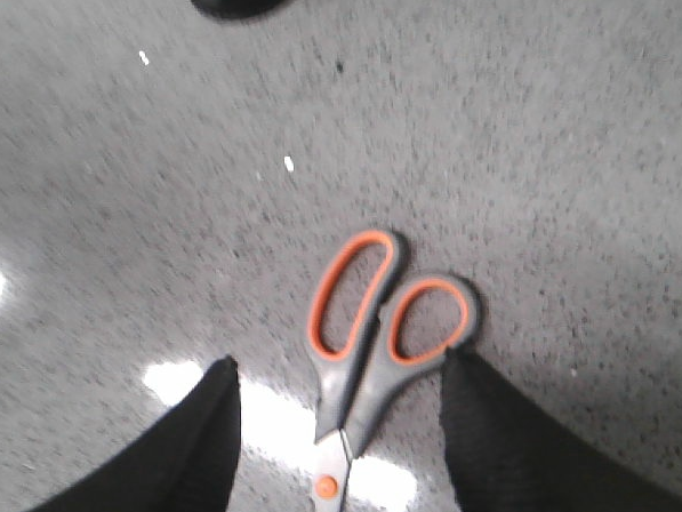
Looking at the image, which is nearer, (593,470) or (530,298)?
(593,470)

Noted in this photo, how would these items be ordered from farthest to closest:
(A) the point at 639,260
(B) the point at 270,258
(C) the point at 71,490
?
(B) the point at 270,258 > (A) the point at 639,260 > (C) the point at 71,490

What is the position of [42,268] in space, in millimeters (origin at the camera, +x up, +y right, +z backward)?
(-7, -165, -314)

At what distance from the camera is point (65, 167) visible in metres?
0.327

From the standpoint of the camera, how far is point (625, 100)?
0.872 feet

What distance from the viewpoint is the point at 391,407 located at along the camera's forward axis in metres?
0.257

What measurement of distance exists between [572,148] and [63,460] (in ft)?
0.962

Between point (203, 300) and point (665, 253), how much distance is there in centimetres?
21.8

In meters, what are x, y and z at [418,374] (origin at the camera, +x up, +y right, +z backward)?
(-0.052, 0.034, -0.249)

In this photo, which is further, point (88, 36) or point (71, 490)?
point (88, 36)

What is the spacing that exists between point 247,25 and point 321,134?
0.284ft

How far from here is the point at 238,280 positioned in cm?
28.8

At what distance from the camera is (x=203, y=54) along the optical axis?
0.327m

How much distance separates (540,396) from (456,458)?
153mm

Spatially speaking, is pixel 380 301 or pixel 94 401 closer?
pixel 380 301

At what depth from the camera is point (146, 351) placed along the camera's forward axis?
0.948 feet

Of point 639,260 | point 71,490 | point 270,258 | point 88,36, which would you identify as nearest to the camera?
point 71,490

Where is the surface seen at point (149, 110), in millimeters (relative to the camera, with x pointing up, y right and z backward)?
(84, -111, -325)

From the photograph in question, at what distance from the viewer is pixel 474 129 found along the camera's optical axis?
0.279 meters

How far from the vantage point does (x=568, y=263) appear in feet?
0.835

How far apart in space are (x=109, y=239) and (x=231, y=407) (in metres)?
0.238

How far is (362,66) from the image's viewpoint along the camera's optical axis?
11.87 inches

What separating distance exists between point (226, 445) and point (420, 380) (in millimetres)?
171
